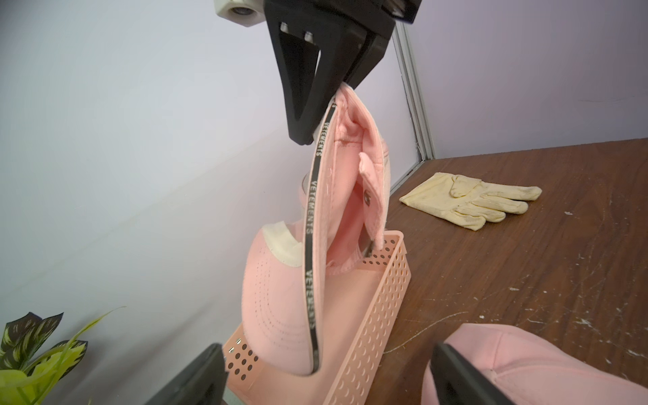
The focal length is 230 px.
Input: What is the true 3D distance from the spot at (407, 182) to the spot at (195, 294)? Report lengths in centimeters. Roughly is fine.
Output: about 58 cm
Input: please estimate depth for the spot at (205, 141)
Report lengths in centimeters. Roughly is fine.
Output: about 40 cm
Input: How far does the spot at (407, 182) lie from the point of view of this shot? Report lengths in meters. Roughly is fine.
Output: about 0.66 m
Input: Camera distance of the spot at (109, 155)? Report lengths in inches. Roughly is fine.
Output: about 13 in
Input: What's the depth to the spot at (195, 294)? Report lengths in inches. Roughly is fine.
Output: about 17 in
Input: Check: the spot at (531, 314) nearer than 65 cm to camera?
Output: yes
